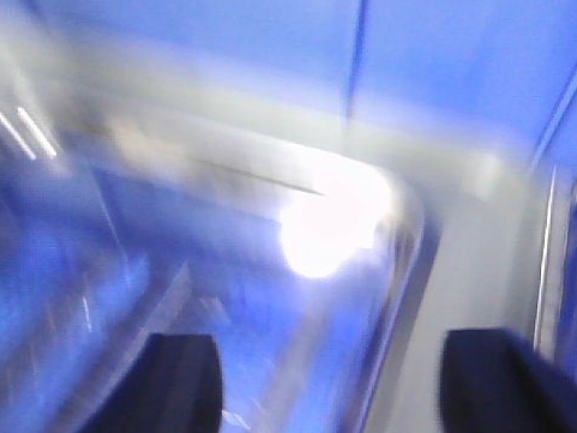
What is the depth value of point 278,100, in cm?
33.1
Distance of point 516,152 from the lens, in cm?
28.1
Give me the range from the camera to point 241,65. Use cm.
31.9
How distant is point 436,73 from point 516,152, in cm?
5.6
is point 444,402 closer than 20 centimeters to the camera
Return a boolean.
True
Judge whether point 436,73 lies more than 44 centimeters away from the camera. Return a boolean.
False
